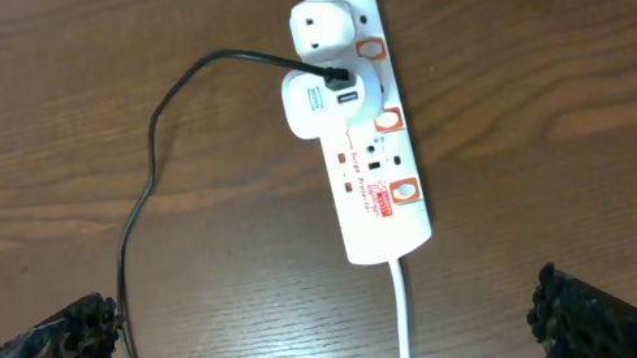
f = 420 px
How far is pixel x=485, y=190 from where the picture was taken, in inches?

13.0 in.

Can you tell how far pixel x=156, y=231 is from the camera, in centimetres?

37.2 cm.

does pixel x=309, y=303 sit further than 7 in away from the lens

Yes.

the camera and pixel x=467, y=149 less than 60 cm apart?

Yes.

